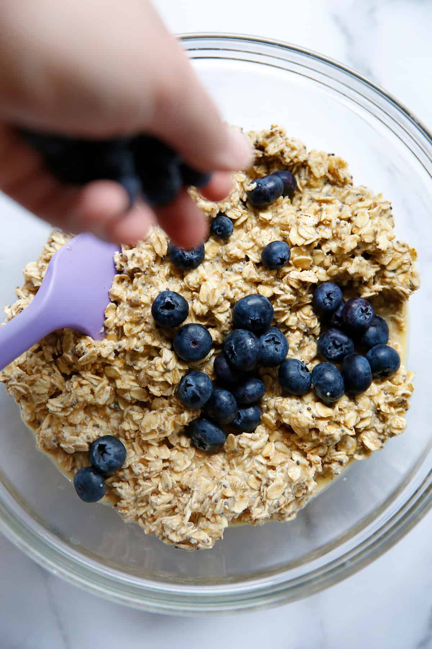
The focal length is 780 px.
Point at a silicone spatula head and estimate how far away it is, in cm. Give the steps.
Position in the image: (80, 285)
Edges: (71, 327), (90, 234)
Apparent size = √((90 − 71)² + (327 − 234)²) = 95 px
Physical size ≈ 4.2 cm
Depth = focal length × physical size / apparent size = 780 × 4.2 / 95 = 34.5 cm
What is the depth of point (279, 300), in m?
0.35
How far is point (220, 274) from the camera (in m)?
0.35
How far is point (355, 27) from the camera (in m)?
0.44
